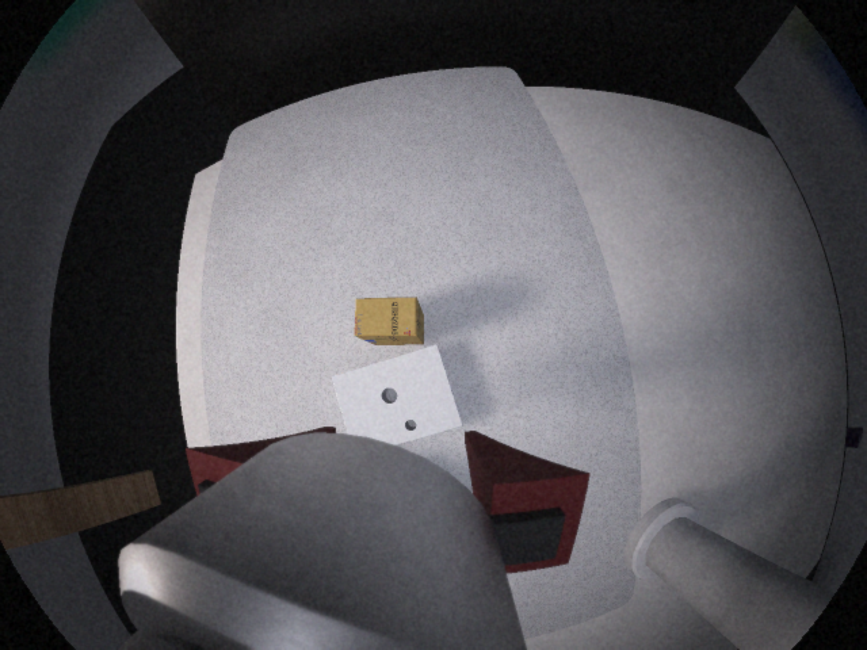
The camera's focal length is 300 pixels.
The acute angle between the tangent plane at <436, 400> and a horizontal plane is 0°.
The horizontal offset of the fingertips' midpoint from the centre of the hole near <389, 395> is 25 mm.
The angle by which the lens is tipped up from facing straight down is 10°.
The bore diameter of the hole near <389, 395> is 12 mm.
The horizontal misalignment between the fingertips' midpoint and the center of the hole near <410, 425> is 2 mm.
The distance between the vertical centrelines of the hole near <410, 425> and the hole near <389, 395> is 27 mm.
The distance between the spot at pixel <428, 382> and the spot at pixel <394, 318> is 59 mm.
